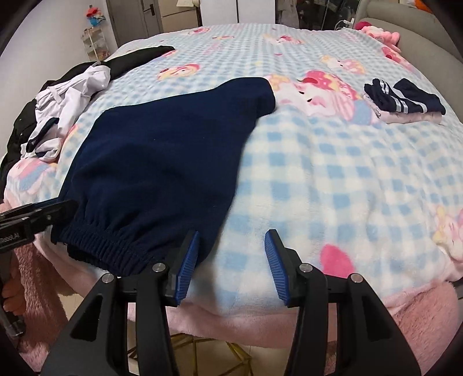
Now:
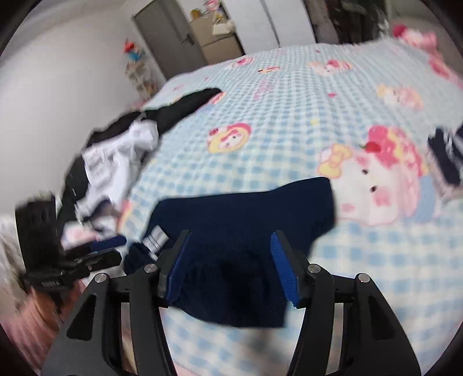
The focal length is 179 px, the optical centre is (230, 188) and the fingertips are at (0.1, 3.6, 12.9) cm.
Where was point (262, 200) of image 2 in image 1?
[205, 95]
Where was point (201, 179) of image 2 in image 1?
[149, 94]
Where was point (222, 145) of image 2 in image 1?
[172, 75]
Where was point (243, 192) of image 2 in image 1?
[189, 93]
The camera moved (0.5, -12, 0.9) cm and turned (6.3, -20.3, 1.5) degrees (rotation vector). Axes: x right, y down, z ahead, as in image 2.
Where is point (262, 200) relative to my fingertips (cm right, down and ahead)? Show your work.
In image 1: (205, 95)
Lens distortion: too large to triangulate
Estimated depth ≈ 22.2 cm
Right of the camera = (x − centre x) × depth / focal length = (262 − 230) × 22.2 / 179 = 4.0 cm
Down from the camera = (y − centre y) × depth / focal length = (200 − 188) × 22.2 / 179 = 1.5 cm
From the fingertips = (right, down, depth) − fingertips = (4.0, 1.5, 22.2) − (0.1, 3.6, 12.9) = (3.9, -2.1, 9.3) cm
Would closing now pinch that exact spot? no
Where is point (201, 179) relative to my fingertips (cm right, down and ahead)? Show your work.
In image 1: (149, 94)
Lens distortion: too large to triangulate
Estimated depth ≈ 31.0 cm
Right of the camera = (x − centre x) × depth / focal length = (201 − 230) × 31.0 / 179 = -5.0 cm
Down from the camera = (y − centre y) × depth / focal length = (179 − 188) × 31.0 / 179 = -1.6 cm
From the fingertips = (right, down, depth) − fingertips = (-5.0, -1.6, 31.0) − (0.1, 3.6, 12.9) = (-5.1, -5.2, 18.1) cm
Would closing now pinch that exact spot? no
